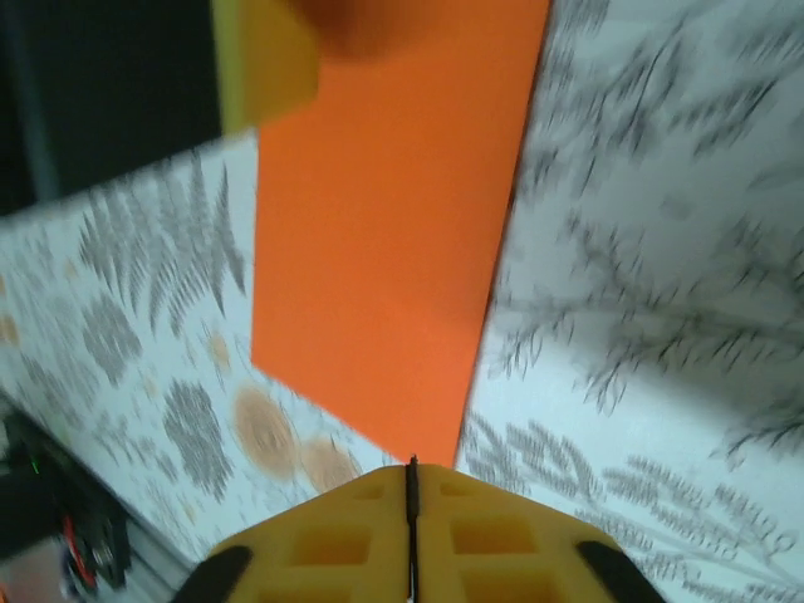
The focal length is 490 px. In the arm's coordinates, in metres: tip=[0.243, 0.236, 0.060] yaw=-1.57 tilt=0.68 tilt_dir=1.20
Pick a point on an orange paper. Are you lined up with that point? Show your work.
Orange paper: at (386, 179)
Going straight down, the gripper lands at: (521, 400)
Gap right in the picture ≈ -0.043 m
Gap up in the picture ≈ 0.060 m
Picture right, in the arm's axes = (cos(yaw), sin(yaw)) = (cos(-1.57), sin(-1.57)) = (0.001, -1.000)
Picture up, in the arm's axes = (-sin(yaw), cos(yaw)) = (1.000, 0.001)
Move = gap right * picture right + gap up * picture up = -0.043 * (0.001, -1.000) + 0.060 * (1.000, 0.001) = (0.060, 0.043) m
Target = tip + move = (0.243, 0.236) + (0.060, 0.043) = (0.303, 0.279) m
Distance to move = sqrt(0.060^2 + 0.043^2) = 0.074 m
Lined up (within 0.02 m)? 0.074 >= 0.02, so no
